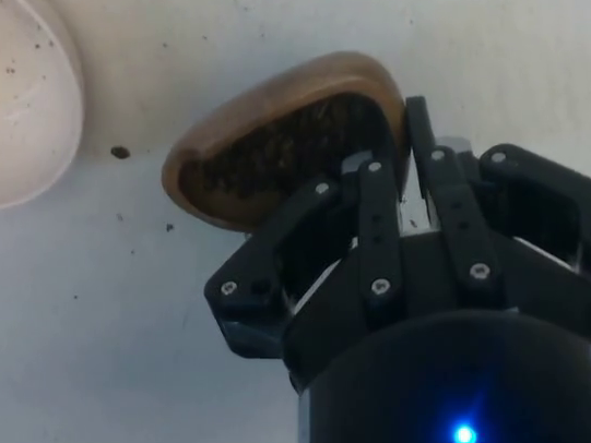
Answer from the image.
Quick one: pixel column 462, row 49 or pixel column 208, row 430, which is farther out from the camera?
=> pixel column 208, row 430
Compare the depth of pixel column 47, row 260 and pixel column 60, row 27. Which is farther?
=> pixel column 47, row 260
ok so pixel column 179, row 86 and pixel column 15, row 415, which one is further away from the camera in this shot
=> pixel column 15, row 415
